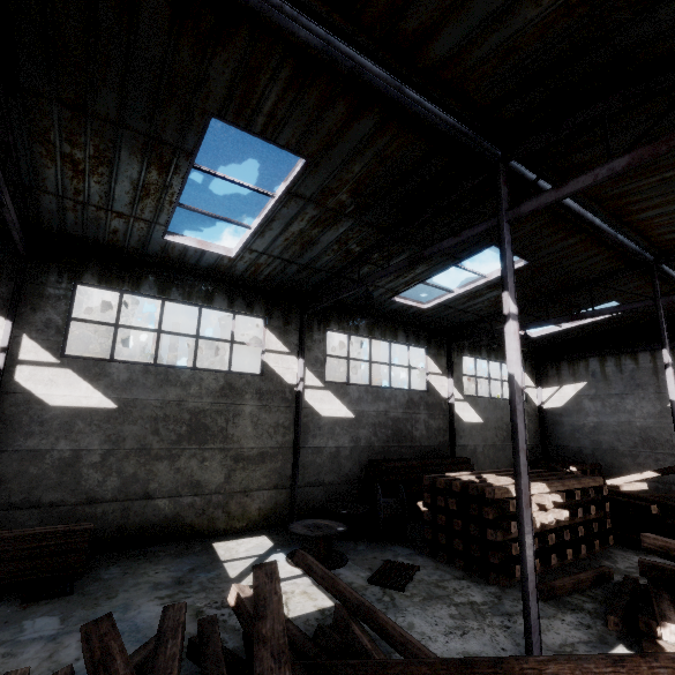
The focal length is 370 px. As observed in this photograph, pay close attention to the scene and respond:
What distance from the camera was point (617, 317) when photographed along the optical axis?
674 inches

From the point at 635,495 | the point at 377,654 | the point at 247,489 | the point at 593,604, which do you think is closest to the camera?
the point at 377,654

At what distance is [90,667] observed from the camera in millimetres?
2521

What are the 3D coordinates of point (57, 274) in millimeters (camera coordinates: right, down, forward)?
(-7386, -1655, 9580)

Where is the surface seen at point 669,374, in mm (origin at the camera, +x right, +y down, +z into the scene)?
(9637, 1090, 10922)

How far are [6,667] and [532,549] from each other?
7.79 m

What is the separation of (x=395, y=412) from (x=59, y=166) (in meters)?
13.1

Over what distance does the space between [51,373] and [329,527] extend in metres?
8.07

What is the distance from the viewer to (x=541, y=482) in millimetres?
9755

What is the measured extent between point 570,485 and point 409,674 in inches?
354

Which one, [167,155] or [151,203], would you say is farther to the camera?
[151,203]

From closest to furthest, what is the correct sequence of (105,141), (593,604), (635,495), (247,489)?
(105,141)
(593,604)
(247,489)
(635,495)

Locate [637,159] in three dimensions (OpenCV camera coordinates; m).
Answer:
(4.30, -2.55, 5.44)

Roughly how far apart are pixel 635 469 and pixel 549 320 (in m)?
9.80

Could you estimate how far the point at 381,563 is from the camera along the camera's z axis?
30.0ft

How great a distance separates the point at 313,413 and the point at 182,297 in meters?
5.88

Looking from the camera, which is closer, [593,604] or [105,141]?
[105,141]

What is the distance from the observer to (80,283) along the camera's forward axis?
9890mm

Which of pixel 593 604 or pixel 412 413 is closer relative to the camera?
pixel 593 604

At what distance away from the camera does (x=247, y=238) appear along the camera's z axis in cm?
988

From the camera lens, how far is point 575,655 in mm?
2918

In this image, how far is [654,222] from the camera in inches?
378

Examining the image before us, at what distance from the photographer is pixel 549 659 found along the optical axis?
9.72 feet
